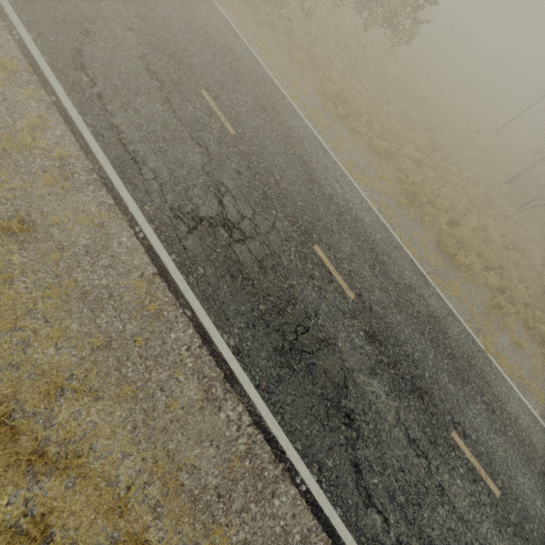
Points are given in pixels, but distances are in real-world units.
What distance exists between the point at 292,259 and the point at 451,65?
2825 centimetres

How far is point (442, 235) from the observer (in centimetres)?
1113

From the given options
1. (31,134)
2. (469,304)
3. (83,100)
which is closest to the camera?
(31,134)

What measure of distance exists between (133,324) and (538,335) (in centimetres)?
1455

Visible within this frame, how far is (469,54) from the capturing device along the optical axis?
29172 millimetres

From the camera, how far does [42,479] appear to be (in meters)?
3.83

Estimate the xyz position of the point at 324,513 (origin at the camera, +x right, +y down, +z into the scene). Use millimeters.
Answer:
(948, 4440, 5012)

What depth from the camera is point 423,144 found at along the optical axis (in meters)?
13.4

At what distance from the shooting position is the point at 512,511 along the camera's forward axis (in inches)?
260

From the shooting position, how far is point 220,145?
25.0ft

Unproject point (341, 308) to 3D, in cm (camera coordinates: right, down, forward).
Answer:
(176, 93, 700)

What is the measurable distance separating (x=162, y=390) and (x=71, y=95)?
6994 millimetres

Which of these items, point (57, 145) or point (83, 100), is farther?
point (83, 100)

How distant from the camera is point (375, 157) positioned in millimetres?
11617

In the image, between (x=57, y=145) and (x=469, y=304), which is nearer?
(x=57, y=145)

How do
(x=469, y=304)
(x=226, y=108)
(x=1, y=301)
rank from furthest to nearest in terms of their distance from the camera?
(x=469, y=304) > (x=226, y=108) > (x=1, y=301)

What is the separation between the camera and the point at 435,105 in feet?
57.4

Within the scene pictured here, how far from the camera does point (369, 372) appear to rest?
258 inches

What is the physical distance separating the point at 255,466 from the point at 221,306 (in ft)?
9.89

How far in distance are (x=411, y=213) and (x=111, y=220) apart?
34.0ft

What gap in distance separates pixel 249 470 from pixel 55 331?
13.5ft

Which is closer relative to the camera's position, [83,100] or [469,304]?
[83,100]
